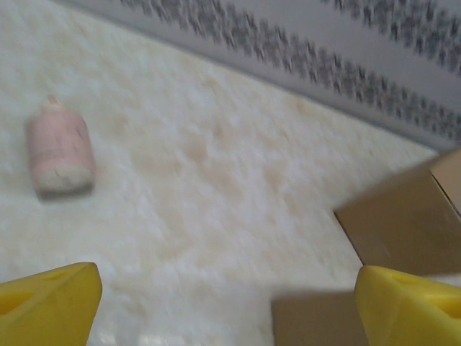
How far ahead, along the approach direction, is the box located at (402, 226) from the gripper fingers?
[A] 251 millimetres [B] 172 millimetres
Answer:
A
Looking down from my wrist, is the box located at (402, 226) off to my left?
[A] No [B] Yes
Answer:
A
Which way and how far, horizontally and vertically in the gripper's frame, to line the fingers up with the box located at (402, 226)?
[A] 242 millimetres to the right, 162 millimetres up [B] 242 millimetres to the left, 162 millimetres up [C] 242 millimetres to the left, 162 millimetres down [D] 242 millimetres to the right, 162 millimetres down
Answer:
D
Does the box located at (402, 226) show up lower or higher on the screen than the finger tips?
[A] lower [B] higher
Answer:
B
